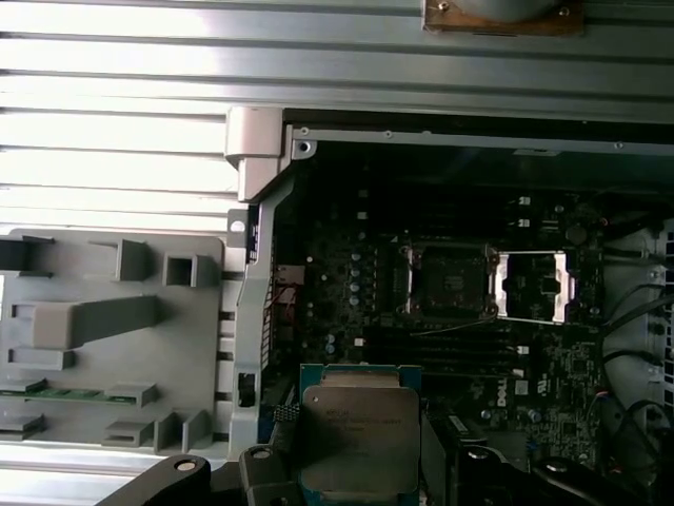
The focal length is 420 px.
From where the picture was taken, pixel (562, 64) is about 41.9cm away.
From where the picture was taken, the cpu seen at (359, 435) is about 15.0cm away.
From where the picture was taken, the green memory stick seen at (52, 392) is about 39.6cm away.
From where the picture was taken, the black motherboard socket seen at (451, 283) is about 39.1cm away.
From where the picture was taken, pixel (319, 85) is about 42.4cm away.
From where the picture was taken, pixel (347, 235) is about 39.4cm away.
